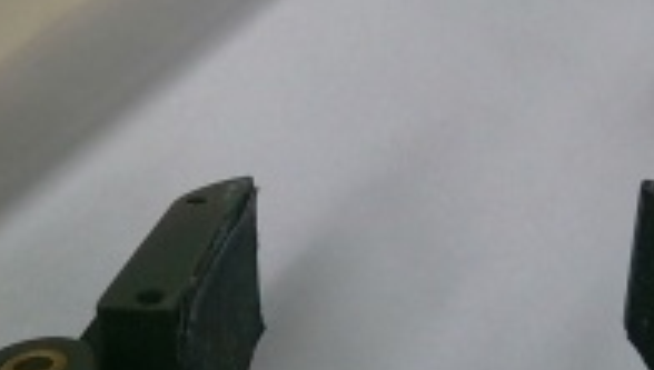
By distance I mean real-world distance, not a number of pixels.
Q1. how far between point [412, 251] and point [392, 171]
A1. About 1.8 cm.

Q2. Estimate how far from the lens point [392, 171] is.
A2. About 15.3 cm.

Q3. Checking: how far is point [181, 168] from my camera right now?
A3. About 14.4 cm.

